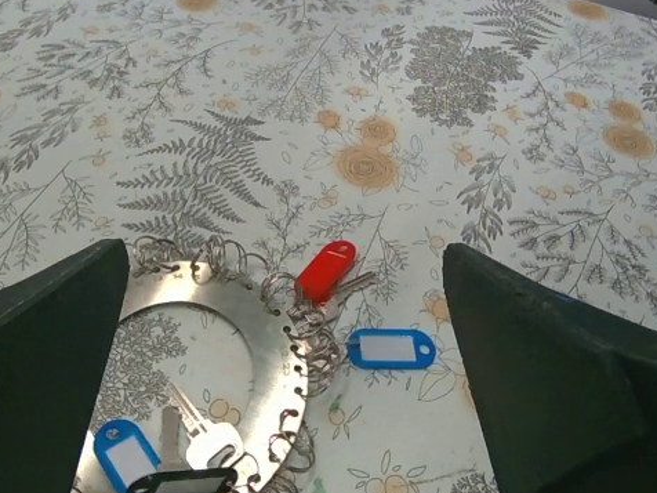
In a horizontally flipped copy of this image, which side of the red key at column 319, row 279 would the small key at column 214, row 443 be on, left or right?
Right
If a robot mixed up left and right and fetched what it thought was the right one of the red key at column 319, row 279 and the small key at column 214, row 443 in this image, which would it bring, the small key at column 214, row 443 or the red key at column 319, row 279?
The small key
